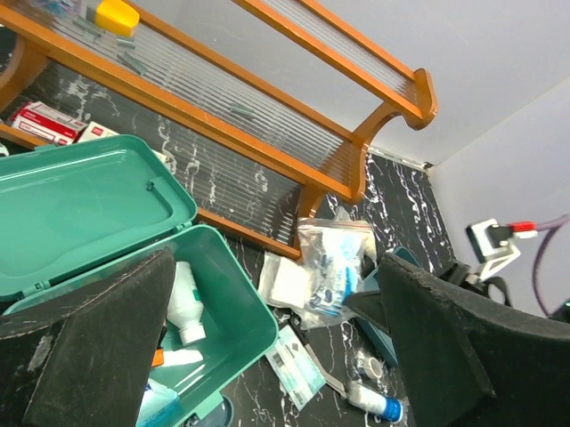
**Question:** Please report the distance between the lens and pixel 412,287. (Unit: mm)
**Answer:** roughly 111 millimeters

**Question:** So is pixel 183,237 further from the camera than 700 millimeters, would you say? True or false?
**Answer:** false

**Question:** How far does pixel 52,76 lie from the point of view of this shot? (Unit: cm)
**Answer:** roughly 52.8 centimeters

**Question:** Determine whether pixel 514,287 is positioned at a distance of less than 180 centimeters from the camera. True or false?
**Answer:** true

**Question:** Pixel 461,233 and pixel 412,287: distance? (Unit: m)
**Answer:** roughly 0.908 meters

